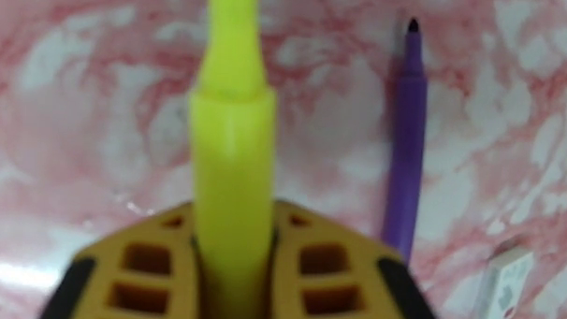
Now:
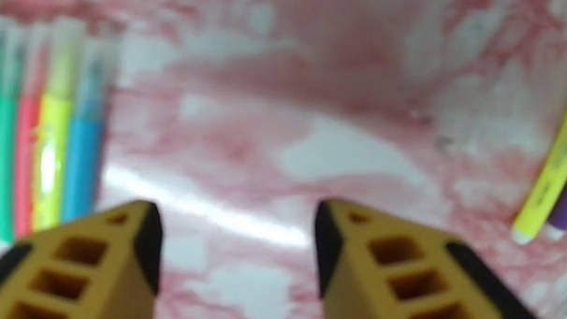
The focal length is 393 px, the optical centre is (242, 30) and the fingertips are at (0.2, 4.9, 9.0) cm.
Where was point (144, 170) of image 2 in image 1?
out of view
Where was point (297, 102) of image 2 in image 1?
[32, 220]
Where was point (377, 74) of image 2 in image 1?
[88, 184]
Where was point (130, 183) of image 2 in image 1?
out of view
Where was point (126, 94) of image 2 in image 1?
out of view
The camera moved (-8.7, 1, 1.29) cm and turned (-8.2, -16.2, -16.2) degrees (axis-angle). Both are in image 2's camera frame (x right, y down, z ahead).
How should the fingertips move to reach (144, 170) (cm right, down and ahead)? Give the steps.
In image 1: out of view, so can't triangulate
Depth by eye ~ 16.6 cm
Right of the camera ~ -4.4 cm
Down from the camera ~ 6.4 cm
From the fingertips = (right, down, depth) - fingertips = (-4.4, 6.4, 16.6) - (0.2, 4.9, 9.0) = (-4.6, 1.5, 7.6) cm
Would closing now pinch that exact spot? no
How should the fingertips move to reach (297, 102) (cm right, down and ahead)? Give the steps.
In image 1: (32, 220)
Lens distortion: too large to triangulate
Depth by eye ~ 15.5 cm
Right of the camera = (x - centre x) * depth / focal length = (297 - 242) * 15.5 / 393 = 2.2 cm
Down from the camera = (y - centre y) * depth / focal length = (102 - 30) * 15.5 / 393 = 2.8 cm
From the fingertips = (right, down, depth) - fingertips = (2.2, 2.8, 15.5) - (0.2, 4.9, 9.0) = (2.0, -2.1, 6.5) cm
Would closing now pinch that exact spot? no
